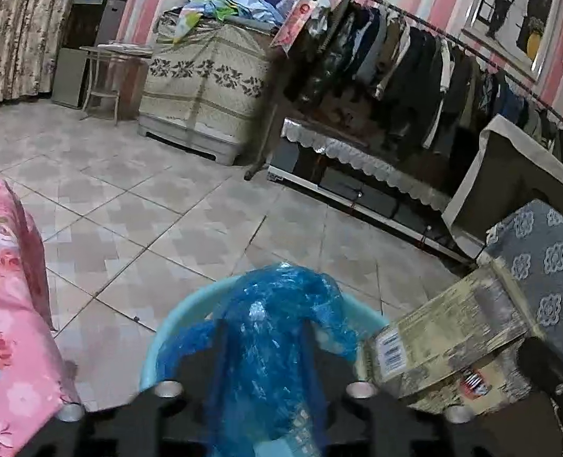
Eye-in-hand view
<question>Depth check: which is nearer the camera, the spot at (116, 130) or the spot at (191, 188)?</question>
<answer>The spot at (191, 188) is closer to the camera.</answer>
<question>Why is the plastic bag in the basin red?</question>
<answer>The plastic bag in the basin is actually blue, not red.</answer>
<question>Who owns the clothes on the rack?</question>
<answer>I can't tell from the photo who owns the clothes.</answer>
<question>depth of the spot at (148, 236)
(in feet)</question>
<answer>About 3.6 feet from the camera.</answer>
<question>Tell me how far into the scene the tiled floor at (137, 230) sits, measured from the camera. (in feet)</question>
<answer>3.6 feet from the camera.</answer>
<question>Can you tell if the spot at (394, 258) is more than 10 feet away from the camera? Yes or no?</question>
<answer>no</answer>
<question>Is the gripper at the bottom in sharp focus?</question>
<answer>No, the dark gripper parts at the bottom edge are blurry.</answer>
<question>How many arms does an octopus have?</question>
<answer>An octopus has eight arms.</answer>
